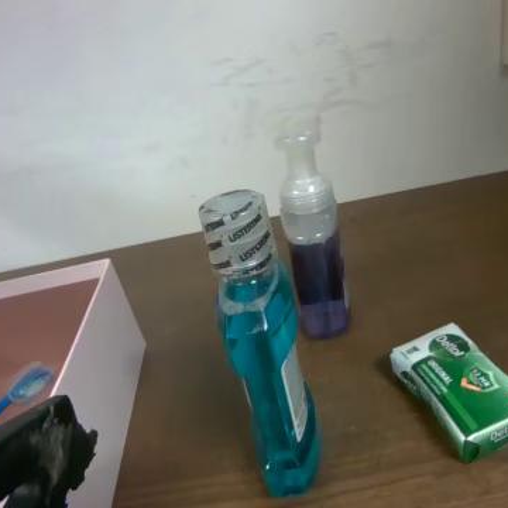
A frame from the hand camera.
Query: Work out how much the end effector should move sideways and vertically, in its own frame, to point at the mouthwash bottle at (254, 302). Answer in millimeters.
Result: 20 mm to the left, 38 mm down
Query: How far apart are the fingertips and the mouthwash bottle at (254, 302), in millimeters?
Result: About 120 mm
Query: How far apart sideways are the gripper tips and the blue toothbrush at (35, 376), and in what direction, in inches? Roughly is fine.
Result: 9 in to the left
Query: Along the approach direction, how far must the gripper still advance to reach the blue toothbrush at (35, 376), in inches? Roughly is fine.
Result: About 10 in
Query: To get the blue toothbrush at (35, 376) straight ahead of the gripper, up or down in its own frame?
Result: Down
